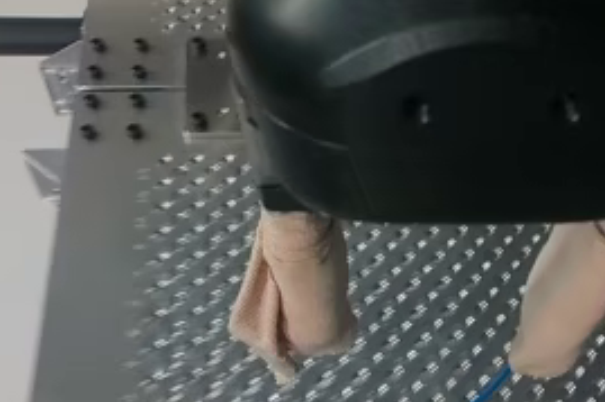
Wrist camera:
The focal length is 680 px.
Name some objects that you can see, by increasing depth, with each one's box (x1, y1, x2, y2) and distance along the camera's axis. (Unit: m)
- metal bracket: [22, 148, 67, 204]; 0.460 m
- metal bracket: [184, 36, 241, 144]; 0.489 m
- metal bracket: [40, 40, 81, 115]; 0.513 m

